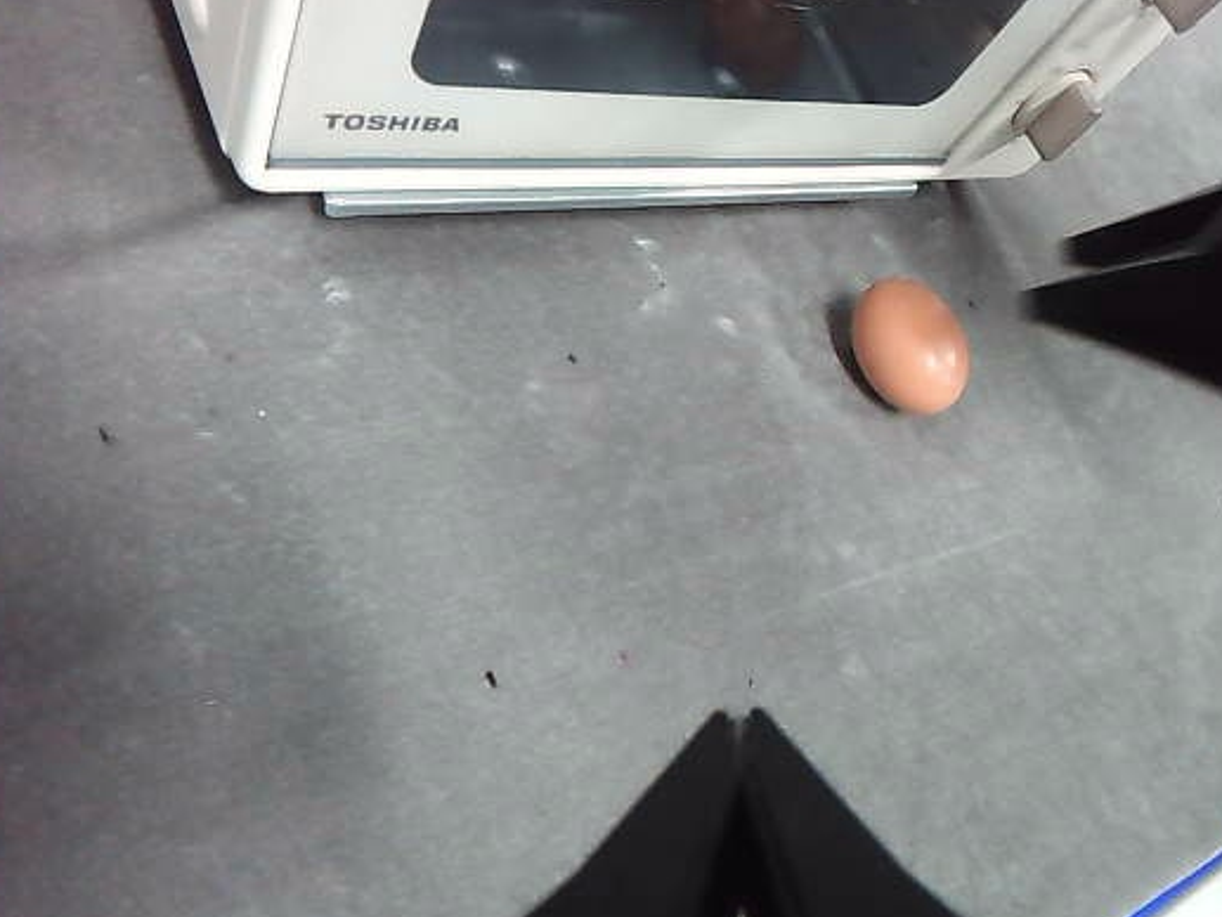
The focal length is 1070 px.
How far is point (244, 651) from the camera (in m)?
0.289
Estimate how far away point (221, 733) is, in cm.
27.8
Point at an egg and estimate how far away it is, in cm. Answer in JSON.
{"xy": [911, 348], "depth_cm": 43.9}
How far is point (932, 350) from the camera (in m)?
0.440
